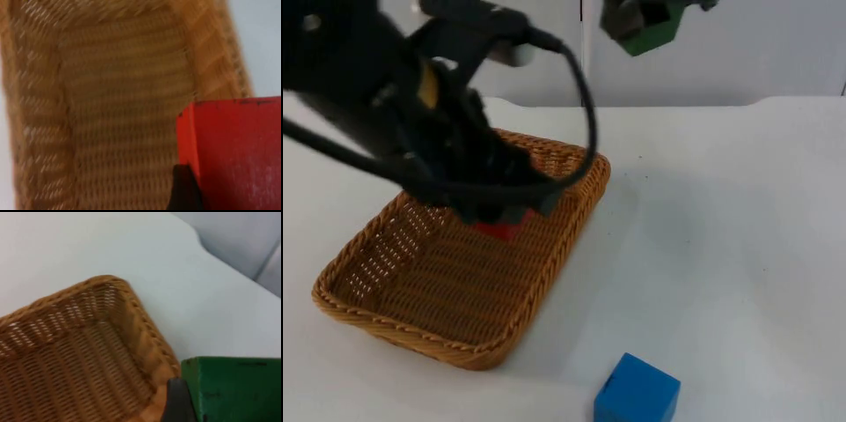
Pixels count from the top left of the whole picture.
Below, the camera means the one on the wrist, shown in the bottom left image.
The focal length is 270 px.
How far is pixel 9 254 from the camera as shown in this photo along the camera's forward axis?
44.1cm

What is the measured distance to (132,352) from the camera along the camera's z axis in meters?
0.358

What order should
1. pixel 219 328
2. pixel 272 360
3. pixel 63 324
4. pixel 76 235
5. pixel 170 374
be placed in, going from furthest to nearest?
pixel 76 235, pixel 219 328, pixel 63 324, pixel 170 374, pixel 272 360

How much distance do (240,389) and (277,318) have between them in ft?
1.163

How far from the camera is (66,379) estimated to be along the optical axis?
34.6cm

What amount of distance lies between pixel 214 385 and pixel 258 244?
0.383 m

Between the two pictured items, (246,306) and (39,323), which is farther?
(246,306)

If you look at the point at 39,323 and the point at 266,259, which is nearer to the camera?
the point at 39,323

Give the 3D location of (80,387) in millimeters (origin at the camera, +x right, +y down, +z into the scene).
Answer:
(-75, 80, 342)

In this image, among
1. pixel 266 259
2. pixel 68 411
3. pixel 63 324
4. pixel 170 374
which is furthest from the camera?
pixel 266 259

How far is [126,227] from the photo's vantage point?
1.530 ft

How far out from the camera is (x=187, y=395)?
9.9 cm

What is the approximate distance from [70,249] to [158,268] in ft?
0.490

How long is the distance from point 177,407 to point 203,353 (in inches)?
11.51

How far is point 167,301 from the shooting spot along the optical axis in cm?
40.6

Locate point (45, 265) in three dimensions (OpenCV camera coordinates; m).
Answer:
(-0.151, -0.095, 0.432)

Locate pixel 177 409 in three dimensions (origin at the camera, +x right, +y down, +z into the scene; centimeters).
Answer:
(1.2, 2.8, 8.9)

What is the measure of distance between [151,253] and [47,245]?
0.565 ft

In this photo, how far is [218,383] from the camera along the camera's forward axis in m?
0.086

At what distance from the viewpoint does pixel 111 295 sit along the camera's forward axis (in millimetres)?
353

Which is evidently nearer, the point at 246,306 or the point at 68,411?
the point at 68,411

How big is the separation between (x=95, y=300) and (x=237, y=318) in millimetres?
206

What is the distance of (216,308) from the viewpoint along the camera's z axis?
0.401 metres
